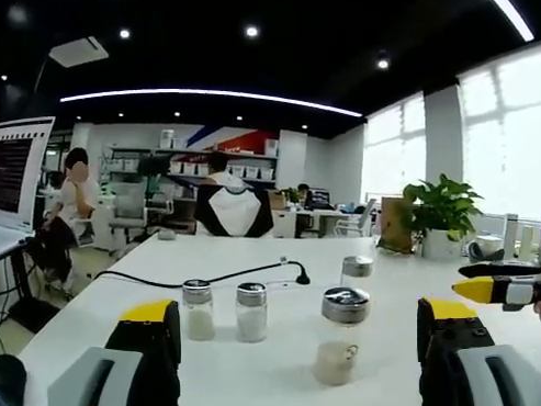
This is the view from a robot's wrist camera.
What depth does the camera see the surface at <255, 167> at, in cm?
515
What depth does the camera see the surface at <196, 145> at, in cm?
509
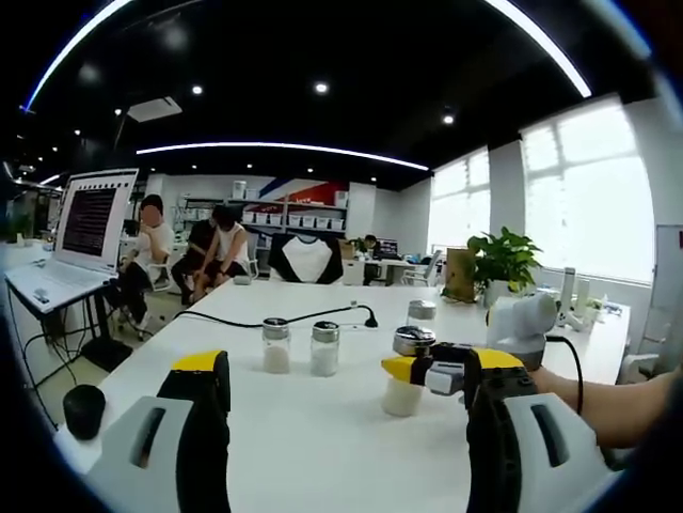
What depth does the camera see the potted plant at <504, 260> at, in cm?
76
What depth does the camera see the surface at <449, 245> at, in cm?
362
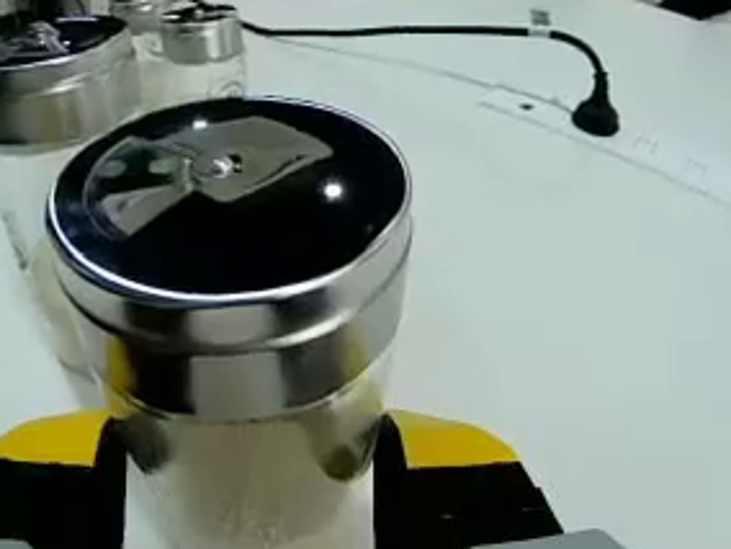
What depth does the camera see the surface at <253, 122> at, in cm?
9
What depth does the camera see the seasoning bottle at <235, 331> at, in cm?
6
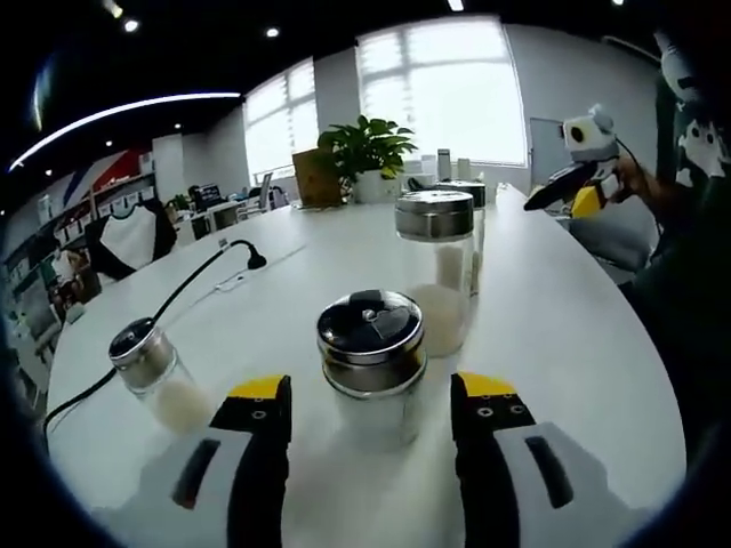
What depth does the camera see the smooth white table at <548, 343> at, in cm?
17
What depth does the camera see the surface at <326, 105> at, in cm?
244
